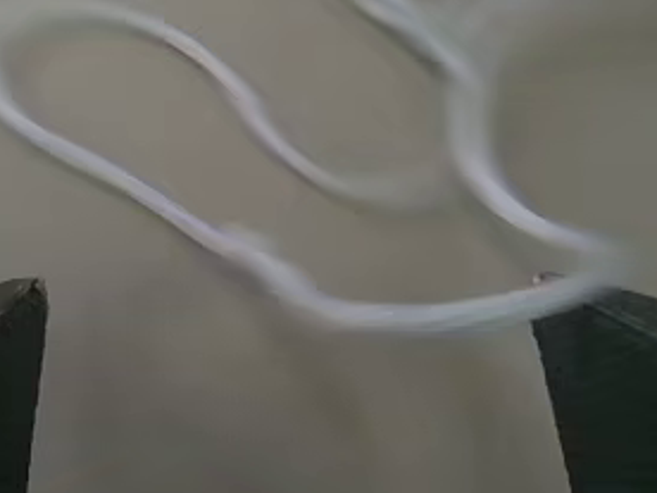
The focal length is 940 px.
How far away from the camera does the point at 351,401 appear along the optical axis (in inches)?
4.63

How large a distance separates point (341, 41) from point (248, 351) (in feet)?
0.23

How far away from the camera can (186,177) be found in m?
0.14

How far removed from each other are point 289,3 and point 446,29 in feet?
0.09

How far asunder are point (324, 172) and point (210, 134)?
0.02 meters

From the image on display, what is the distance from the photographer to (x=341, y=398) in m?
0.12

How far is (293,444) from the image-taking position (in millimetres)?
111

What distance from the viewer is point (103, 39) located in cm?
15.9

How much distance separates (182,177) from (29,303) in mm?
59

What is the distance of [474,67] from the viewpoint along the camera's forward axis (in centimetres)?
16.8

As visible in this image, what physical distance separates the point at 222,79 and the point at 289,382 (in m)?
0.06

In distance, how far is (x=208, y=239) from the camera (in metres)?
0.14

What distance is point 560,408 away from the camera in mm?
96

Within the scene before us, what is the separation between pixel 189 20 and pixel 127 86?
2.0 cm

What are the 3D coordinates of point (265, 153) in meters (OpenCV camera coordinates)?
(-0.010, -0.015, 0.149)

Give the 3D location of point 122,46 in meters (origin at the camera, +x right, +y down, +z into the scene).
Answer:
(-0.035, -0.034, 0.159)

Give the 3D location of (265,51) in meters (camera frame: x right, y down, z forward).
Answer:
(-0.011, -0.034, 0.164)

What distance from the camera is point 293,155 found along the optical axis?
14.9 cm
